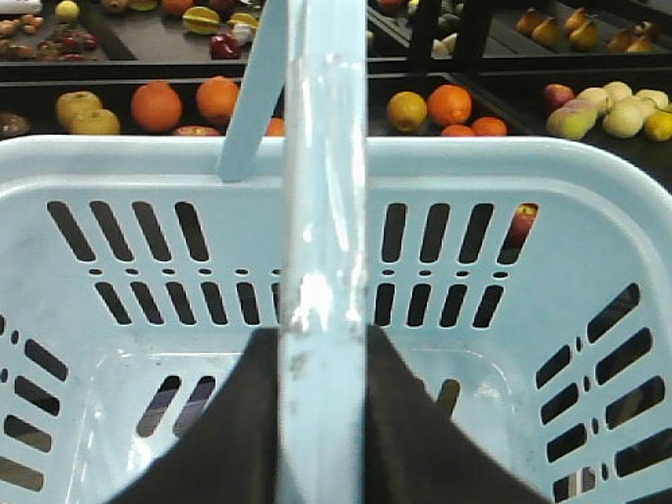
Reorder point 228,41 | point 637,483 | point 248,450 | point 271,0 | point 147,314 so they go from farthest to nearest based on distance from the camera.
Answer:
point 228,41 > point 147,314 > point 637,483 > point 271,0 > point 248,450

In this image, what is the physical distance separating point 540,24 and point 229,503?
2.17m

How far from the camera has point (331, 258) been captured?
106 millimetres

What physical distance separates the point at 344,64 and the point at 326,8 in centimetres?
1.6

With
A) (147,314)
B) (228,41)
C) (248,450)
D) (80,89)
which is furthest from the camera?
(228,41)

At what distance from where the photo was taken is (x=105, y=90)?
124.4 cm

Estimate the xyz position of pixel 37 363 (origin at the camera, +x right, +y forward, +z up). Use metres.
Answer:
(-0.135, 0.304, -0.050)

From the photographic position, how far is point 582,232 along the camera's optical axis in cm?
25.0

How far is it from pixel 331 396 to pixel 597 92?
1589 millimetres

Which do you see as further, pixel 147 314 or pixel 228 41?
pixel 228 41

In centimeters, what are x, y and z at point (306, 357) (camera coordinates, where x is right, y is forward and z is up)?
(-0.4, 9.9, -1.5)

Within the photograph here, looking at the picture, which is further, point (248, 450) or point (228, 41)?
point (228, 41)

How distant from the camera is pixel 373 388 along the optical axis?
0.329 feet

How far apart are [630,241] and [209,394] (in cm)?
21.1

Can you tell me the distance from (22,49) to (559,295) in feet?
4.95

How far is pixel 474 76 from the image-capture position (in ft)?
5.04

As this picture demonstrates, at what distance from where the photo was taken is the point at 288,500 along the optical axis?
7.2 cm

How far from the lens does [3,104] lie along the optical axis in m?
1.19

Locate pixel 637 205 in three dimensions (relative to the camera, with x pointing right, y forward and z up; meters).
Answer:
(0.102, 0.230, 0.016)

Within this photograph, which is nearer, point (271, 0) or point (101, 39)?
point (271, 0)

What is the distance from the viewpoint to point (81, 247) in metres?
0.28

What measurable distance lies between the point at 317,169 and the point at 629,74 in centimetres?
181.6

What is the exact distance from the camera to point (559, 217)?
9.95 inches
